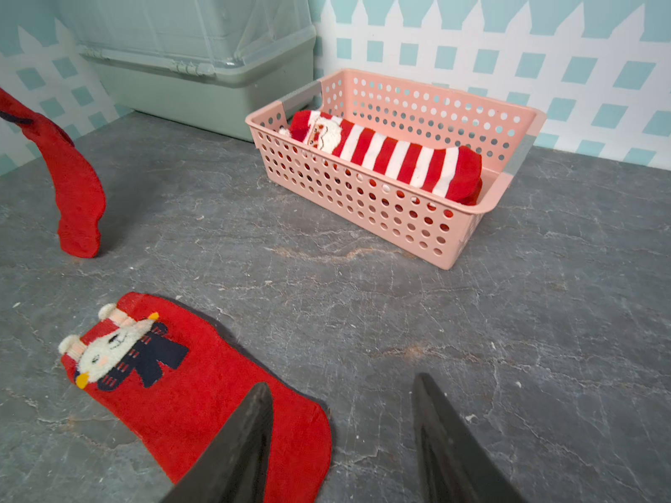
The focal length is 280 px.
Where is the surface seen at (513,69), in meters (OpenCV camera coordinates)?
(0.277, -0.263, 0.428)

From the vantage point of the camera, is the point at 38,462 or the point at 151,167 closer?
the point at 38,462

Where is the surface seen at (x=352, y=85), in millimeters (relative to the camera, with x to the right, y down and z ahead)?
(29, -256, 457)

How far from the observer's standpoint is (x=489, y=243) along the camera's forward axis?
12.24 inches

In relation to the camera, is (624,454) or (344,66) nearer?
(624,454)

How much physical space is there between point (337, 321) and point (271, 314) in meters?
0.064

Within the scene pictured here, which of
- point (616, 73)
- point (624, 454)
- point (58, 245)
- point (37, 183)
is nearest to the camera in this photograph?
point (624, 454)

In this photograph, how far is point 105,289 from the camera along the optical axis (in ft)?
0.976

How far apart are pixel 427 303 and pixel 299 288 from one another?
0.126m

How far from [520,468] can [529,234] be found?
8.74 inches

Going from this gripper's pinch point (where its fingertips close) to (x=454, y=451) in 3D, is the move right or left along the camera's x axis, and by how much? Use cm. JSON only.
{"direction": "right", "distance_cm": 2.8}

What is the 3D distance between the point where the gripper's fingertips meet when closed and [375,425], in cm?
13.2

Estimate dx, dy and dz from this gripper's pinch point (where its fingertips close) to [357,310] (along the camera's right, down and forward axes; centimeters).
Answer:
(1.9, 0.3, 17.0)

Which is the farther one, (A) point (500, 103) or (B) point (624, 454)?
(A) point (500, 103)

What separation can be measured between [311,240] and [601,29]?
0.461m

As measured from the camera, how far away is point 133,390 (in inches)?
8.85

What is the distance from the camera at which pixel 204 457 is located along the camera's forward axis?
70mm

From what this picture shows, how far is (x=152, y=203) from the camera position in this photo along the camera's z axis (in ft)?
1.271

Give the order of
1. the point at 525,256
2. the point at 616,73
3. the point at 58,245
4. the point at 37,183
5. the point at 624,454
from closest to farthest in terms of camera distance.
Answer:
the point at 624,454, the point at 525,256, the point at 58,245, the point at 616,73, the point at 37,183

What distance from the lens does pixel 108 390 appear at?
224 millimetres

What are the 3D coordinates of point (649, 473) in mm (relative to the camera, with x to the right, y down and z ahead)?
(199, 131, 181)

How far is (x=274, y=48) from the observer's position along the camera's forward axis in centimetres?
42.2

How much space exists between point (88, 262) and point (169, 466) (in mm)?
248

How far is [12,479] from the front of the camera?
0.198 m

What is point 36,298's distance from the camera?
295mm

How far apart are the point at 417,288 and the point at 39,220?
0.492 metres

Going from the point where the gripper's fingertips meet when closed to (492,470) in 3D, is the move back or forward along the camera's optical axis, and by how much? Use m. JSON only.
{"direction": "back", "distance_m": 0.031}
